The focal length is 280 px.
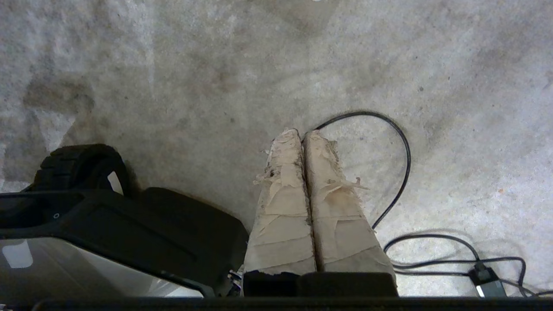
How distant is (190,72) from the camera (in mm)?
423

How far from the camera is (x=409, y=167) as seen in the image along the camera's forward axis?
478 mm

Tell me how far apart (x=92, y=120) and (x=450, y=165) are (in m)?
0.621

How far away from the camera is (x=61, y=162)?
0.391 m

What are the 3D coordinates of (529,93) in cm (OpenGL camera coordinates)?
(39.4, 9.8, -42.9)

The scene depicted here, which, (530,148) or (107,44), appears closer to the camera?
(107,44)

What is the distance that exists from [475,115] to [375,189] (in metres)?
0.200

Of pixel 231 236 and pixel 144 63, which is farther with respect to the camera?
pixel 231 236

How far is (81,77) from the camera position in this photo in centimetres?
43.1

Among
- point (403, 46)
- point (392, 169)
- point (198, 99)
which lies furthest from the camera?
point (392, 169)

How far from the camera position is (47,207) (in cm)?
32.0

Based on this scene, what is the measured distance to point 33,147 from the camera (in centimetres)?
48.8

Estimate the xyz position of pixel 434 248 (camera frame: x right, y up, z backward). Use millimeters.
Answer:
(330, -193, -576)

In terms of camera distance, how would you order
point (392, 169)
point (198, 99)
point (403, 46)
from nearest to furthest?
point (403, 46)
point (198, 99)
point (392, 169)

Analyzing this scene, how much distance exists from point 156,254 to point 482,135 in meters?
0.524

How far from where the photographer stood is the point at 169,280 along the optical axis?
0.301m

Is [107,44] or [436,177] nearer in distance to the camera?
[107,44]

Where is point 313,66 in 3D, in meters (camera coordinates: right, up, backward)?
(0.054, 0.135, -0.413)

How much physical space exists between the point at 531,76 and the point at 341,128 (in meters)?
0.292

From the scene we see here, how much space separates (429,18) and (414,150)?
20.4 centimetres

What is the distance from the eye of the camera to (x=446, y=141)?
463mm

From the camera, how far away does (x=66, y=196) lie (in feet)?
1.063

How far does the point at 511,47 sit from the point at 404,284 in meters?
0.509
